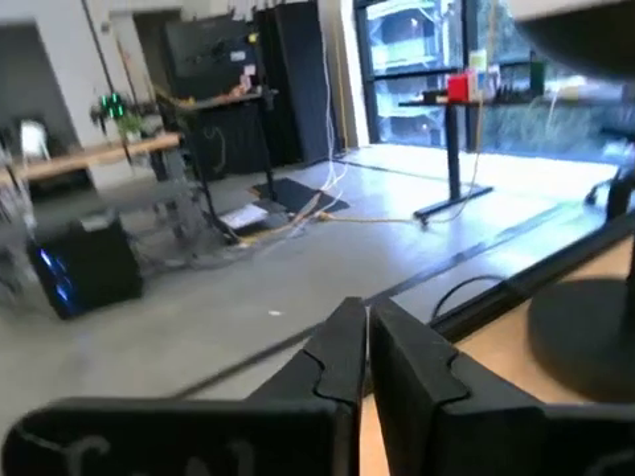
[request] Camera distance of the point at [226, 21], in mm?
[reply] 2804
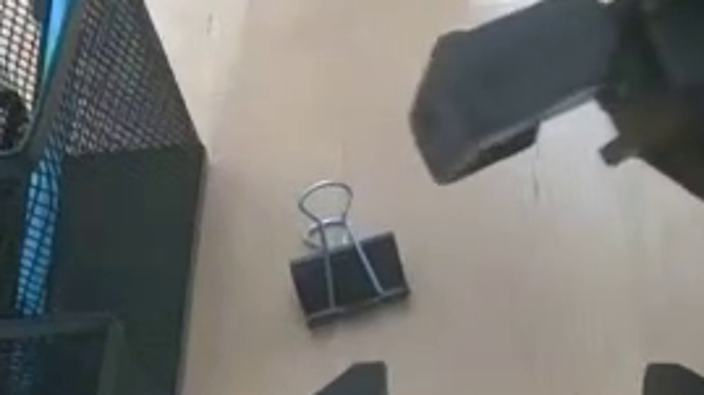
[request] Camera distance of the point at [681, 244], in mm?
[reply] 256
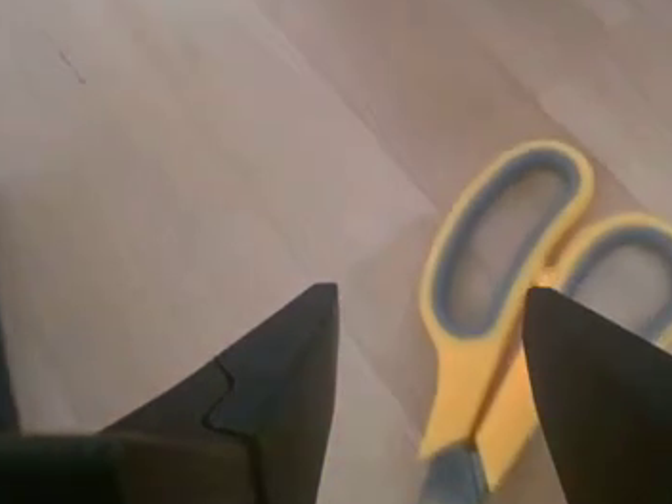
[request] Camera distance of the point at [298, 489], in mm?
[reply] 78
